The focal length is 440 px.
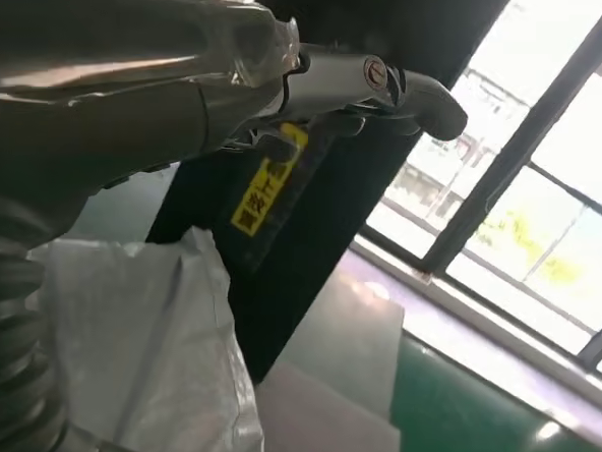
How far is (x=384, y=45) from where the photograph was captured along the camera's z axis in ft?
0.868

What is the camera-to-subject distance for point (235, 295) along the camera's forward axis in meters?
0.343

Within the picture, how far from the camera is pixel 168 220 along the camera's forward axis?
33.3 cm

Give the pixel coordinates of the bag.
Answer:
(146,334)

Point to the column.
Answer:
(325,192)

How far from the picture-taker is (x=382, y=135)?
28.4 cm
